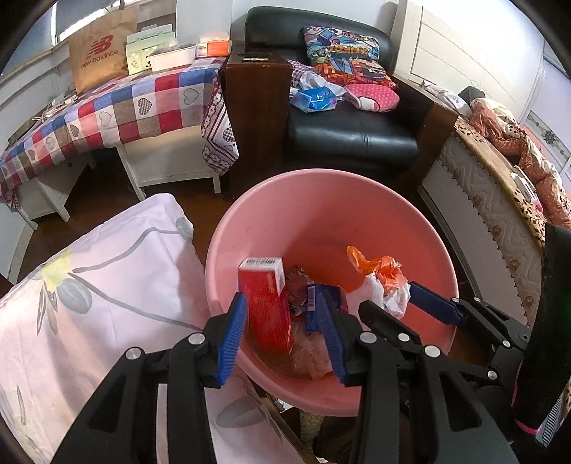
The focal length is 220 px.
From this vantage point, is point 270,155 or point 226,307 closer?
point 226,307

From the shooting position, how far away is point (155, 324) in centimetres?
14.9

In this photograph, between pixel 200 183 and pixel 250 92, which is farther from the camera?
pixel 200 183

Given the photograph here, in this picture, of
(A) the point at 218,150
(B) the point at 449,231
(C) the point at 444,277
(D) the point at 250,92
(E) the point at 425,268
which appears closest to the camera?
(C) the point at 444,277

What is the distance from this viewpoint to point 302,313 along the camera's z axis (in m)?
0.34

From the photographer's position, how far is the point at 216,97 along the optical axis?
19.61 inches

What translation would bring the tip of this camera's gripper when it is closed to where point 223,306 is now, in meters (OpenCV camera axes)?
(-0.040, 0.008, 0.008)

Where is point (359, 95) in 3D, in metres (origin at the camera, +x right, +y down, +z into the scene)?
(0.305, -0.591, 0.702)

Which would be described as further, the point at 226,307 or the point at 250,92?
the point at 250,92

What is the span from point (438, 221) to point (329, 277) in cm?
89.4

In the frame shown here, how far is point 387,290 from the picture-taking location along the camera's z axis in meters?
0.15

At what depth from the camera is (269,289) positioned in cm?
22.0

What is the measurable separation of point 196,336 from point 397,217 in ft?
0.75

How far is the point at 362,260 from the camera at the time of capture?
0.576ft

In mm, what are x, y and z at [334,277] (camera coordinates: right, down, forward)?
(82, 57, 349)

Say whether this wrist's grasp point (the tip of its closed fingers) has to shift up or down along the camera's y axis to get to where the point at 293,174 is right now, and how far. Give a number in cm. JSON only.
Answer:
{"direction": "up", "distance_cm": 10.2}

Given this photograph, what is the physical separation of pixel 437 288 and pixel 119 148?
3.088 feet

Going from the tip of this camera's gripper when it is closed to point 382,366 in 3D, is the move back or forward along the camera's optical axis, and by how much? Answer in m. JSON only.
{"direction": "back", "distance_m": 0.069}

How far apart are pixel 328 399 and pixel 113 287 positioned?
20.3 centimetres

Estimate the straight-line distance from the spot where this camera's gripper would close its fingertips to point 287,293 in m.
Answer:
0.21

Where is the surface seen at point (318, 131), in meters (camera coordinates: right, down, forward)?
(0.109, -0.351, 0.628)

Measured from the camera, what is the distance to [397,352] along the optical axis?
7.2 cm

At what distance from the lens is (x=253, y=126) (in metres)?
0.59

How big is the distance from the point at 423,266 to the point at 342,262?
0.446ft

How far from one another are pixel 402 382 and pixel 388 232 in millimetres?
204

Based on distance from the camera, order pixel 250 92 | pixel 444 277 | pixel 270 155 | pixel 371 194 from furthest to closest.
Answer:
1. pixel 270 155
2. pixel 250 92
3. pixel 371 194
4. pixel 444 277

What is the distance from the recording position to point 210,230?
0.79m
